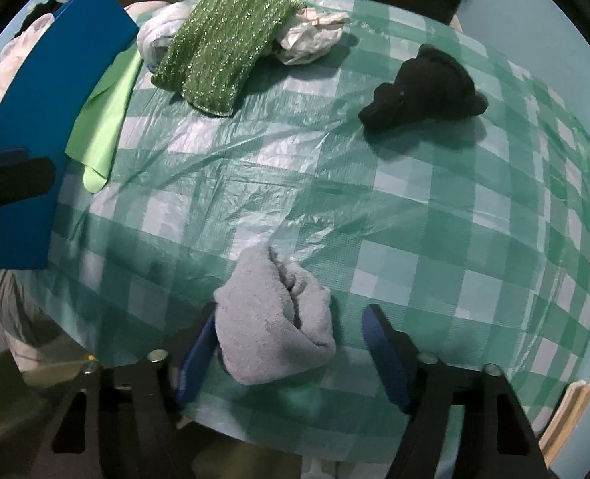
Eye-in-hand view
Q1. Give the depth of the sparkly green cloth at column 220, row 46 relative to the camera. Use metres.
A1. 0.123 m

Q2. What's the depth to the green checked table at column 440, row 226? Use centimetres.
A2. 13.2 cm

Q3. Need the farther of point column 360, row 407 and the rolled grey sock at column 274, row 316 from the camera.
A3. point column 360, row 407

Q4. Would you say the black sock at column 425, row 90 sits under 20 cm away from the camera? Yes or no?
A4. yes

